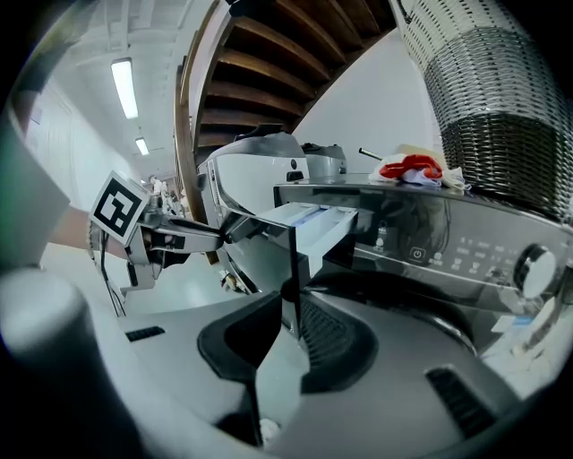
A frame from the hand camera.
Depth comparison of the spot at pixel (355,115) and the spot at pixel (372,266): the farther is the spot at pixel (355,115).
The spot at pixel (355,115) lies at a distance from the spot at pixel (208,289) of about 234.5 cm.
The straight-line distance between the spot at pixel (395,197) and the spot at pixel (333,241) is 9.6 cm.
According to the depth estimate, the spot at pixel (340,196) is 21.0 cm from the camera.
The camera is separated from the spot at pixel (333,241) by 14.9 cm.
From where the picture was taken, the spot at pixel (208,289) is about 110.2 cm away.
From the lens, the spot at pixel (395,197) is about 14.0 cm away.
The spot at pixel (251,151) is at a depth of 51.6 cm.
